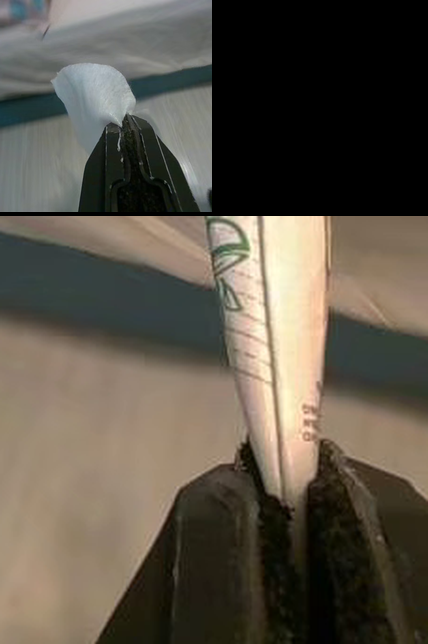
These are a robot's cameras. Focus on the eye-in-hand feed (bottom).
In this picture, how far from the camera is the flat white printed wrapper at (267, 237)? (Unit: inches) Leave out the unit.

3.5

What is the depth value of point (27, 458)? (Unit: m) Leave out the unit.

0.751

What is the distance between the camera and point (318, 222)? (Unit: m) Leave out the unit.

0.092

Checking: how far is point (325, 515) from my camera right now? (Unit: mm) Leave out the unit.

78

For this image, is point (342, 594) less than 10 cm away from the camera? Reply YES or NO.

YES

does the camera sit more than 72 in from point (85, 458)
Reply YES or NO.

NO

